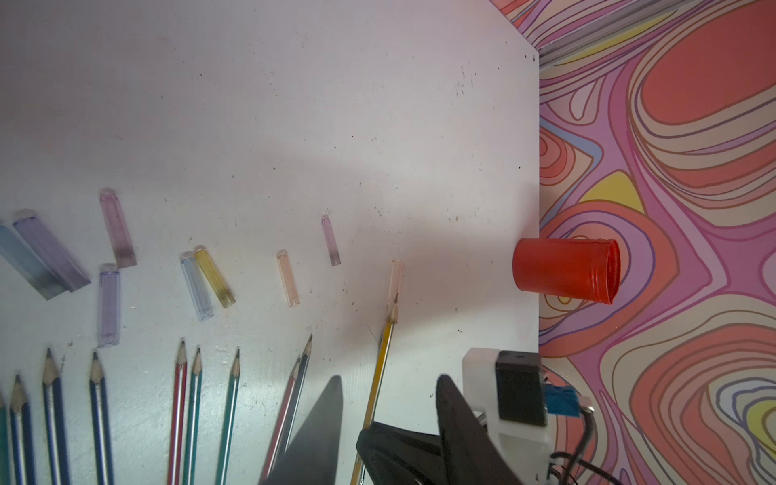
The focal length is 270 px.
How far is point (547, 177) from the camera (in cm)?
67.3
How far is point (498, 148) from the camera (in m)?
0.514
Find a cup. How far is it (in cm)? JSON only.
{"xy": [565, 270], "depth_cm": 47.7}
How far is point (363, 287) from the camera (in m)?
0.317
